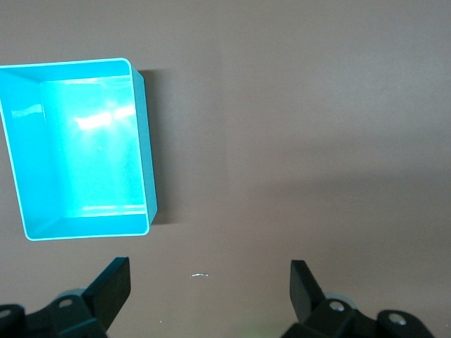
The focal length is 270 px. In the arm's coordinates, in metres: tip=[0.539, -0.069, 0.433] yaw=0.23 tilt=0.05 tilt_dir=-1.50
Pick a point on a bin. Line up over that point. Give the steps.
Bin: pixel (146, 140)
Going straight down, the gripper lands at: (224, 173)
Gap right in the picture ≈ -0.157 m
Gap up in the picture ≈ 0.077 m
Picture right, in the arm's axes = (cos(yaw), sin(yaw)) = (cos(0.23), sin(0.23)) = (0.974, 0.228)
Picture up, in the arm's axes = (-sin(yaw), cos(yaw)) = (-0.228, 0.974)
Move = gap right · picture right + gap up · picture up = -0.157 · (0.974, 0.228) + 0.077 · (-0.228, 0.974) = (-0.170, 0.039) m
New position = tip + move = (0.539, -0.069) + (-0.170, 0.039) = (0.369, -0.030) m
Length of the move = √((-0.170)² + 0.039²) = 0.174 m
Lined up before moving (within 0.02 m)? 0.174 ≥ 0.02, so no
